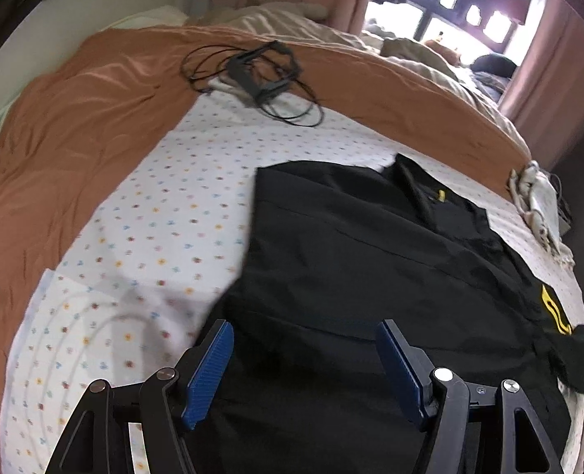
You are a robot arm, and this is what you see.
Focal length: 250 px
Does the black jacket at <342, 258> lie beyond 0.1 meters of the camera? Return a boolean.
=> true
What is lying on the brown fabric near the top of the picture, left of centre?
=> A tangled black cable with an adapter
Identify the one closer to the camera: the spot at <239, 220> or the spot at <290, 74>.
=> spot at <239, 220>
For this image, determine the depth of the spot at <235, 120>. Give it in metres.
=> 0.42
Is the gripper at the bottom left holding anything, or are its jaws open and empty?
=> Open and empty
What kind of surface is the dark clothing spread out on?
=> A white sheet with a small floral pattern
